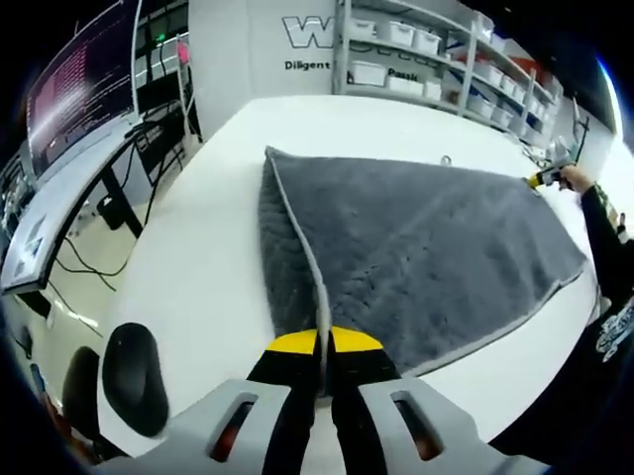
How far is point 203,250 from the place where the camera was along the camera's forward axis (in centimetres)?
19.0

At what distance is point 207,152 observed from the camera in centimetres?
36.2

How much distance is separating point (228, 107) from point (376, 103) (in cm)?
205.2

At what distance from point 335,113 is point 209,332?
0.64 meters

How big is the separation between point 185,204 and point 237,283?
0.16m

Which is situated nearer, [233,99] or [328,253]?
[328,253]

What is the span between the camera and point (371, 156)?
342mm

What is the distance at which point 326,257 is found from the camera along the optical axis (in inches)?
6.55

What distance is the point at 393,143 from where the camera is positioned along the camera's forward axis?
1.303 ft

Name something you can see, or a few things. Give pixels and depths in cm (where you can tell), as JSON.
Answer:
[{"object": "black chair", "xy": [133, 375]}, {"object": "monitor", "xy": [79, 79]}, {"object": "dark sleeve", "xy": [609, 247]}, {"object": "grey towel", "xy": [416, 237], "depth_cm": 17.9}, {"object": "white table", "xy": [208, 267], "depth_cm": 17.7}]

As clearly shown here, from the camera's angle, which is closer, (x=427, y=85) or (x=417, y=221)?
(x=417, y=221)

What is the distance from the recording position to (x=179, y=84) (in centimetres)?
147.4

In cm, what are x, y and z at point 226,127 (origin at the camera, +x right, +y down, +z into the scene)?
(-26.2, -30.6, 48.6)

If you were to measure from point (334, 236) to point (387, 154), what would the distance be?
25.4 cm

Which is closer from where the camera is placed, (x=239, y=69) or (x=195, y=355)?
(x=195, y=355)

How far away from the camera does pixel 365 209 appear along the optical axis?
0.667ft

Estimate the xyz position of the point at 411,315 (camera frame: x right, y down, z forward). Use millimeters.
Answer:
(65, 56, 133)

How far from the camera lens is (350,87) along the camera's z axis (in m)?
1.73
